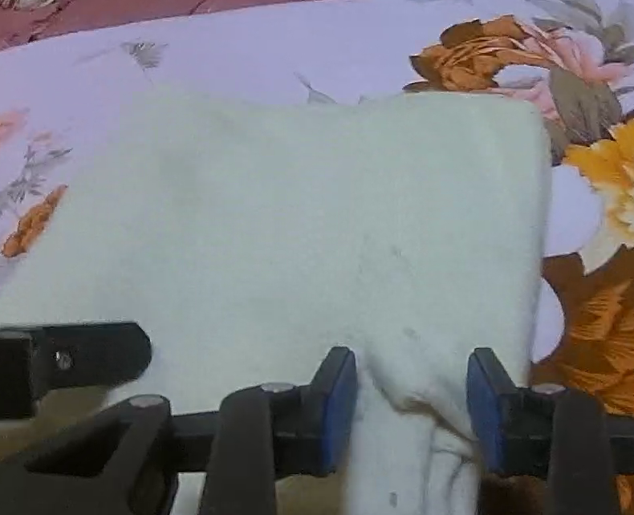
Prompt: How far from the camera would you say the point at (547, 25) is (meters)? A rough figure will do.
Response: about 0.35 m

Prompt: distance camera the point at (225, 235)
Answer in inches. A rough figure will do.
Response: about 9 in

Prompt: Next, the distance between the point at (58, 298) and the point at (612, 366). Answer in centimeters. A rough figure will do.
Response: about 19 cm

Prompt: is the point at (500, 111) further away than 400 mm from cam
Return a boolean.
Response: false

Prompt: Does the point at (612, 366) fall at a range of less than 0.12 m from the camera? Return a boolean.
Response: false

